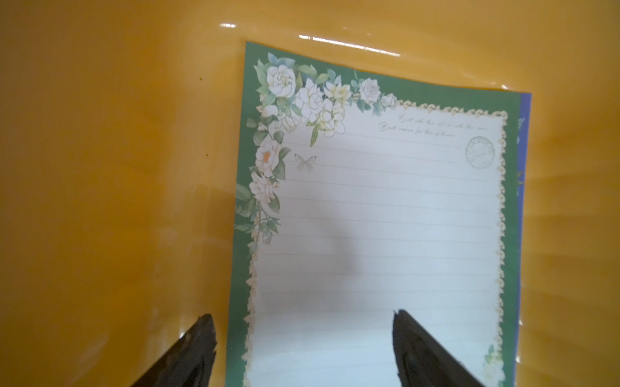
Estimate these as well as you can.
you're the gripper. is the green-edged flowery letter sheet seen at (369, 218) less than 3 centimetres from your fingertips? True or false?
false
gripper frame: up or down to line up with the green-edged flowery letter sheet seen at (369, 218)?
up
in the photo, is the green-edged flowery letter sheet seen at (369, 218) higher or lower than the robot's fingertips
higher
